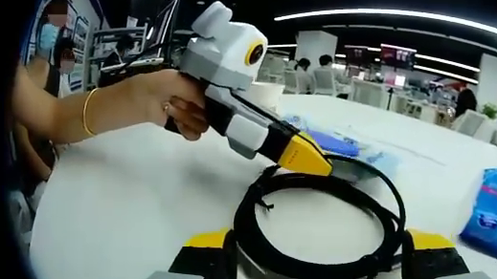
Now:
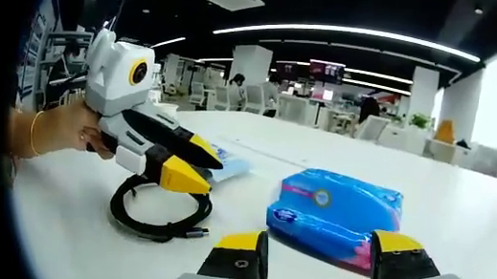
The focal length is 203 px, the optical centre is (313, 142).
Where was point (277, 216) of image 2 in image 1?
[481, 223]
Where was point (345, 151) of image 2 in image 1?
[447, 142]
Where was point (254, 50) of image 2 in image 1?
[318, 35]
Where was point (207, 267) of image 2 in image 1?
on the gripper
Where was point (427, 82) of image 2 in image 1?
[494, 71]
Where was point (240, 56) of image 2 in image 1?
[304, 42]
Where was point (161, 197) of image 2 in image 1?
[311, 208]
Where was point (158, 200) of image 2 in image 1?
[309, 214]
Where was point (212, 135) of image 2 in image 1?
[315, 120]
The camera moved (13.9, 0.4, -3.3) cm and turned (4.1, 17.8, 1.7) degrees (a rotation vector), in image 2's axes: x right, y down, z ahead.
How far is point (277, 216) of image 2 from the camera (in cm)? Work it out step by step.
Match in image 1: (481, 223)
Lens distortion: too large to triangulate
Depth ≈ 18.6 cm
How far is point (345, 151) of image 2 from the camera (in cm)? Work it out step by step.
Match in image 1: (447, 142)
Lens distortion: too large to triangulate
Depth ≈ 70.3 cm
